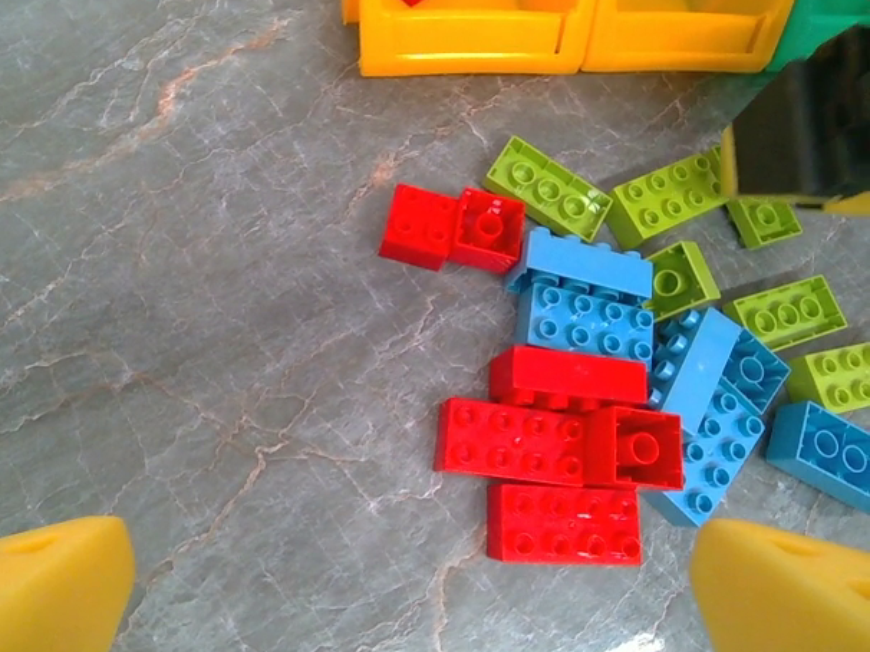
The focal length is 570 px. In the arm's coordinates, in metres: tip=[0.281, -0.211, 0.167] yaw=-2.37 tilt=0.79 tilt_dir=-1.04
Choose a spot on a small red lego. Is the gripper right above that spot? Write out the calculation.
Small red lego: pixel (530, 376)
Where the gripper would land: (330, 527)
Error right in the picture ≈ 0.081 m
Error up in the picture ≈ 0.062 m
Picture right, in the arm's axes = (cos(yaw), sin(yaw)) = (cos(-2.37), sin(-2.37)) = (-0.717, -0.697)
Picture up, in the arm's axes = (-sin(yaw), cos(yaw)) = (0.697, -0.717)
Move = error right · picture right + error up · picture up = 0.081 · (-0.717, -0.697) + 0.062 · (0.697, -0.717) = (-0.015, -0.101) m
Goal = tip + move = (0.281, -0.211) + (-0.015, -0.101) = (0.266, -0.312) m
Distance to move = √((-0.015)² + (-0.101)²) = 0.102 m
Lined up (within 0.02 m)? 0.102 ≥ 0.02, so no
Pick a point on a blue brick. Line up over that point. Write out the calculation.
Blue brick: pixel (820, 448)
Where the gripper would land: (330, 527)
Error right in the picture ≈ 0.241 m
Error up in the picture ≈ 0.034 m
Picture right, in the arm's axes = (cos(yaw), sin(yaw)) = (cos(-2.37), sin(-2.37)) = (-0.717, -0.697)
Picture up, in the arm's axes = (-sin(yaw), cos(yaw)) = (0.697, -0.717)
Move = error right · picture right + error up · picture up = 0.241 · (-0.717, -0.697) + 0.034 · (0.697, -0.717) = (-0.149, -0.192) m
Goal = tip + move = (0.281, -0.211) + (-0.149, -0.192) = (0.132, -0.403) m
Distance to move = √((-0.149)² + (-0.192)²) = 0.243 m
Already lined up (within 0.02 m)? 0.243 ≥ 0.02, so no
